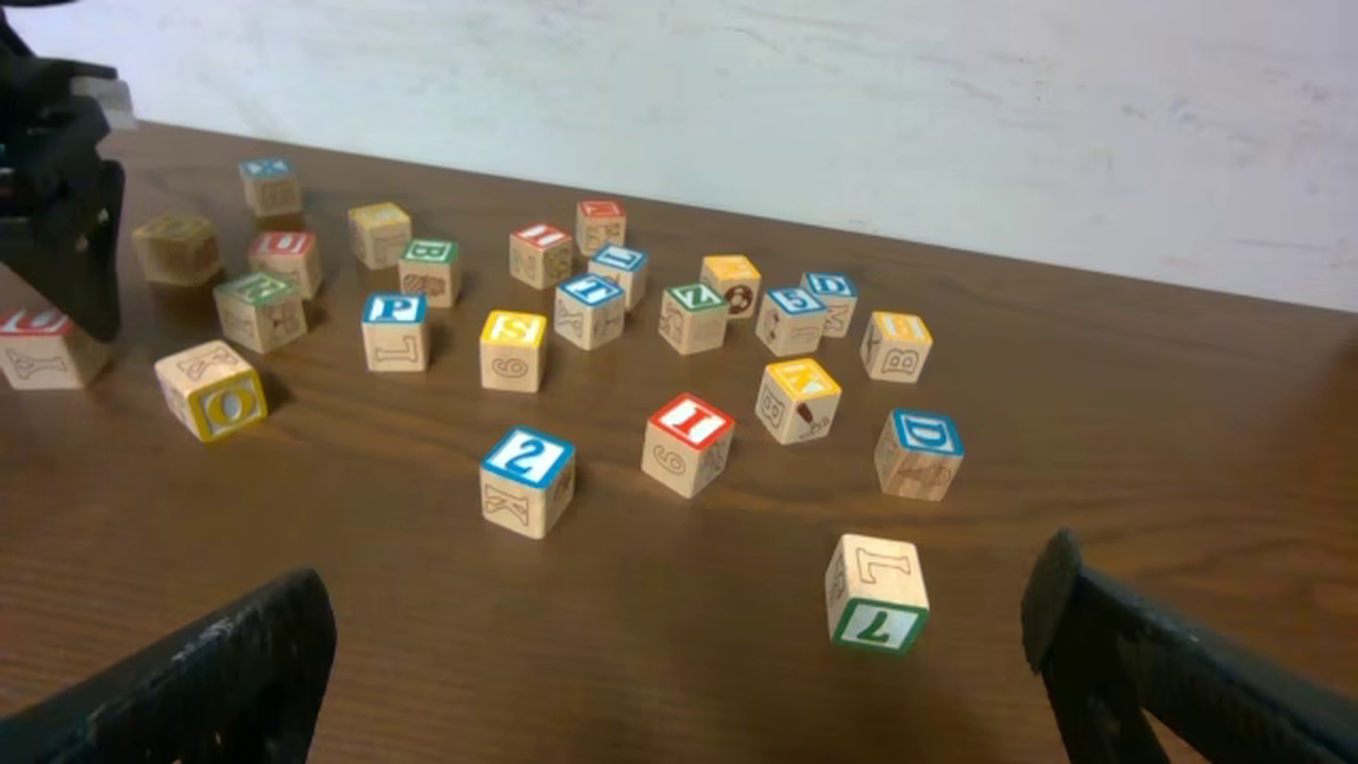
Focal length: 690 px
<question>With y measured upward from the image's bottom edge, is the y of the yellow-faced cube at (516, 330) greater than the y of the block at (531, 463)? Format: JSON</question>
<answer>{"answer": "yes"}</answer>
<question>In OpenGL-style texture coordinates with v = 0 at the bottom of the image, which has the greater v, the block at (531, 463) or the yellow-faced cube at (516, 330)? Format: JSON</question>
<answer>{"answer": "the yellow-faced cube"}</answer>
